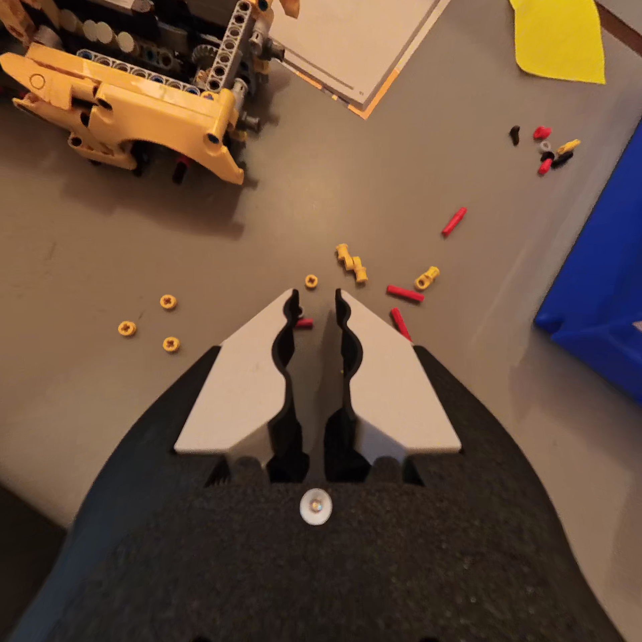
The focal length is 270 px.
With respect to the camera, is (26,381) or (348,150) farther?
(348,150)

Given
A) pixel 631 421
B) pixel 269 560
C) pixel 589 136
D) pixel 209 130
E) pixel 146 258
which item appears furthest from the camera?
pixel 589 136

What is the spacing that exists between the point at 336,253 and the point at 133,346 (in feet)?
0.422

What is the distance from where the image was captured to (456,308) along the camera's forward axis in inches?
6.87

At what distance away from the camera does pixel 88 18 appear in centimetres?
13.3

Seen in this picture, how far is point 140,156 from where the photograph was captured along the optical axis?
156mm

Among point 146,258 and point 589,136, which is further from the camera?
point 589,136

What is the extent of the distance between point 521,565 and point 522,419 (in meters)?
0.160

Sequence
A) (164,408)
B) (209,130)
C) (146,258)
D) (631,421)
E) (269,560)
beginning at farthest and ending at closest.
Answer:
(631,421) > (146,258) > (209,130) > (164,408) > (269,560)

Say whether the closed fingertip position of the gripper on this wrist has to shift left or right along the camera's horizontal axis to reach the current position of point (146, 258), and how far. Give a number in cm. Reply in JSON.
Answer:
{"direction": "left", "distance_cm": 10.0}

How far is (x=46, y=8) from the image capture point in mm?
119

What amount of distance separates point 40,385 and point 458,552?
0.195 m

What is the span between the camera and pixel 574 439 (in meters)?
0.171

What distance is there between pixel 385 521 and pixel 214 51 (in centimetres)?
21.8

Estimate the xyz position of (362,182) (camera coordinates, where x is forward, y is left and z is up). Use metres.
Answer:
(0.179, -0.027, 0.092)

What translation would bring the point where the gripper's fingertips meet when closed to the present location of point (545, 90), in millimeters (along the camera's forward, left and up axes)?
(55, -173, 162)

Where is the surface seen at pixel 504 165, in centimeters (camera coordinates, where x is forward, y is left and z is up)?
(19.3, -13.2, 11.2)

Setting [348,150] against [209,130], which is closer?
[209,130]

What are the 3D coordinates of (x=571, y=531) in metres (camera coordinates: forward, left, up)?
(0.163, -0.151, -0.127)

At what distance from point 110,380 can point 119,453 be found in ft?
0.350

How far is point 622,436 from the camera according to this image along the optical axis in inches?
6.89

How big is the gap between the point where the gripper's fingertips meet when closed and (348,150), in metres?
0.105

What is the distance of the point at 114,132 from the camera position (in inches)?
4.97

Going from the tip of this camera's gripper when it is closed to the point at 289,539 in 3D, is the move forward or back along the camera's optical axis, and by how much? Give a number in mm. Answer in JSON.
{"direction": "back", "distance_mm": 107}

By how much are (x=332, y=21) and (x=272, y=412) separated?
10.46 inches

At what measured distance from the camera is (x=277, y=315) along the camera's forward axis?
11.1cm

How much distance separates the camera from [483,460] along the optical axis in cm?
6.1
